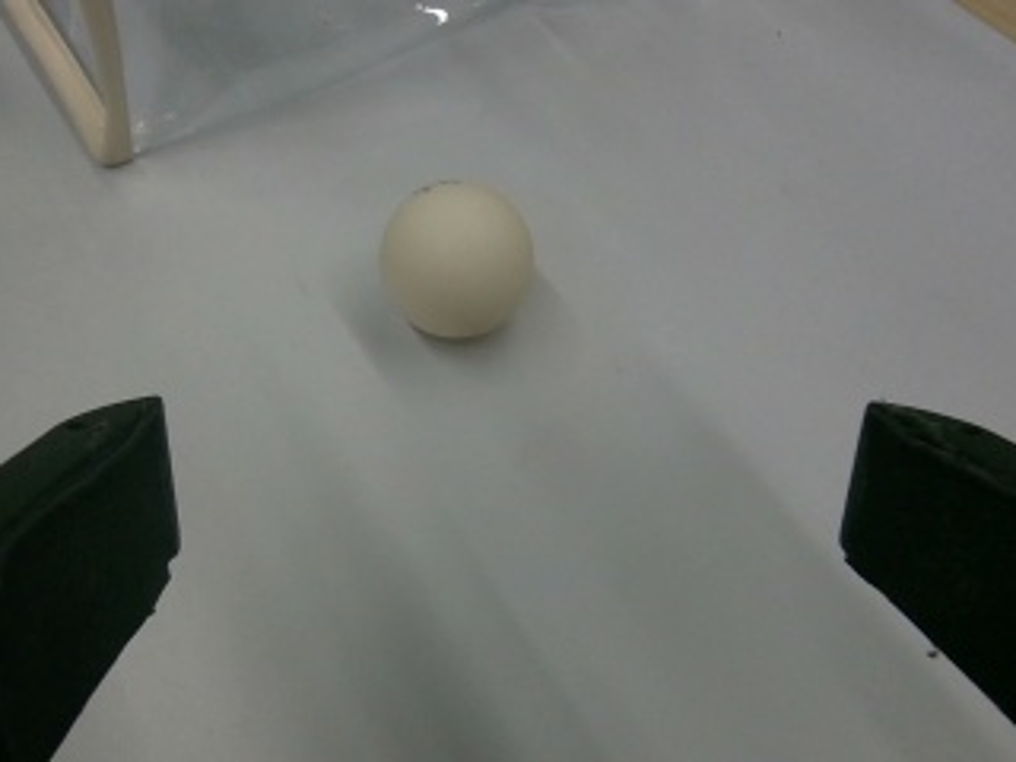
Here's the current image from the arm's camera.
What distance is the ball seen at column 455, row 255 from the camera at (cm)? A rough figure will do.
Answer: 16 cm.
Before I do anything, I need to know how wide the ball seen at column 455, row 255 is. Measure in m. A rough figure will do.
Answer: 0.04 m.
